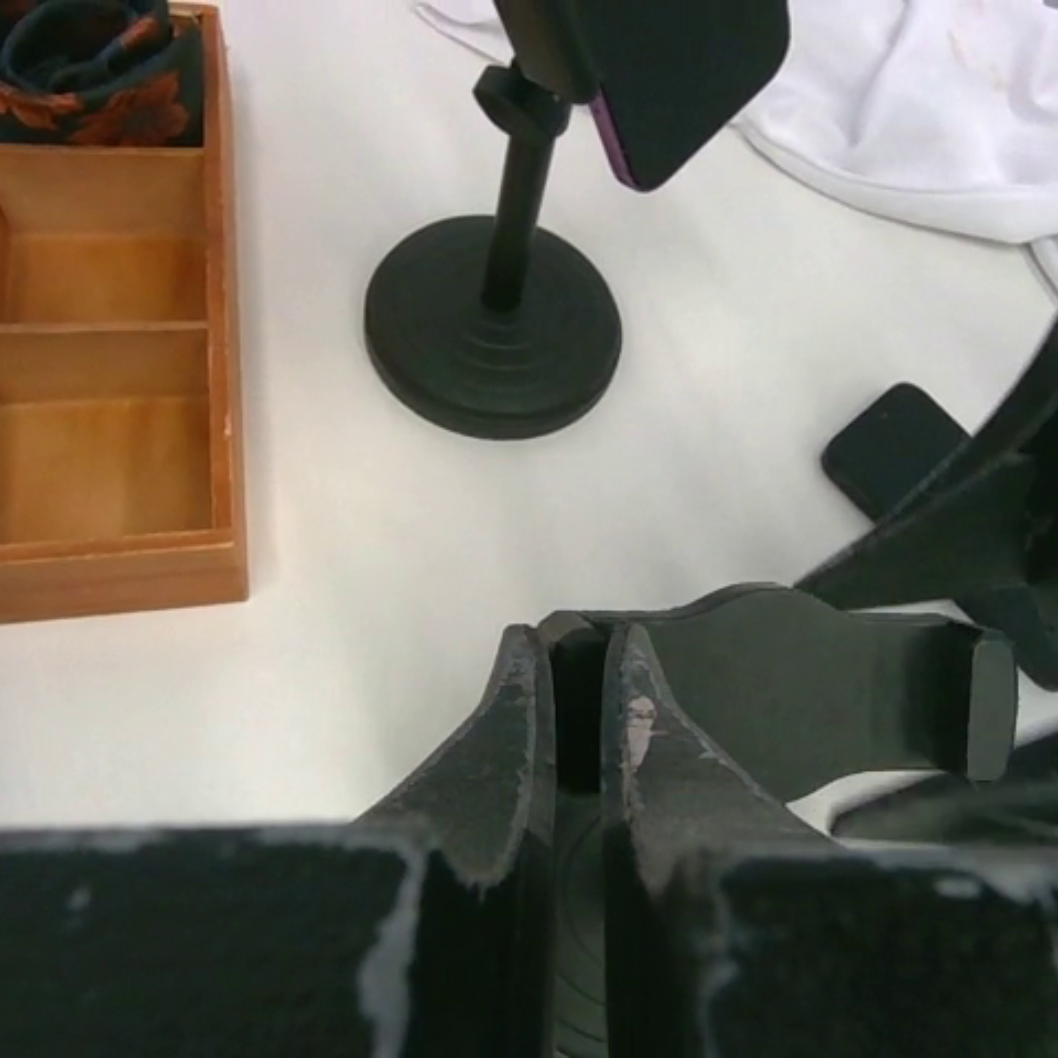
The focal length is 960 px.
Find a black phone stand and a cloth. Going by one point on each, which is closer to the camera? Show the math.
Black phone stand: at (490, 307), depth ~ 40.2 cm
Cloth: at (80, 67), depth ~ 35.5 cm
Depths: 35.5 < 40.2
Closer to the camera: cloth
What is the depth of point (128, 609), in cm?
33.2
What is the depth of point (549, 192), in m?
0.467
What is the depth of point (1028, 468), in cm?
26.3
